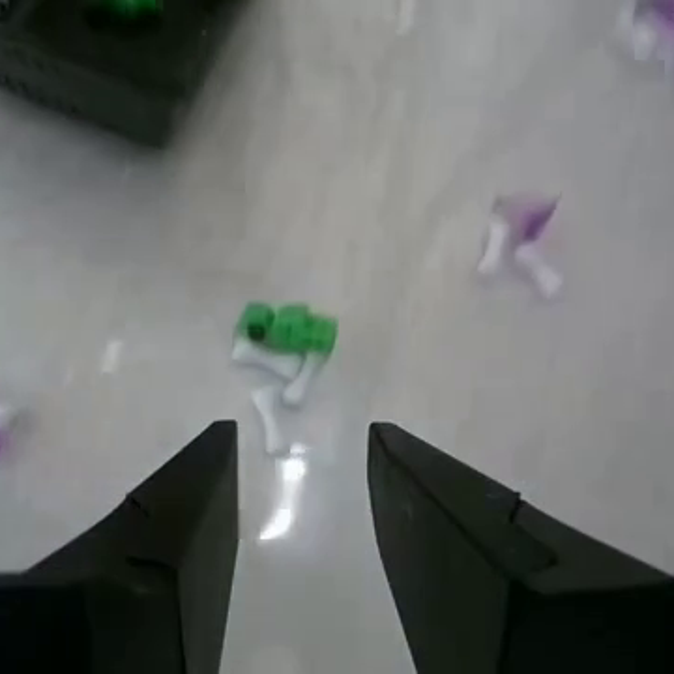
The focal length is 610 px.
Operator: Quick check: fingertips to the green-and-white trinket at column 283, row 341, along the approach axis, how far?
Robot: The along-axis distance from the fingertips to the green-and-white trinket at column 283, row 341 works out to 10.4 centimetres.
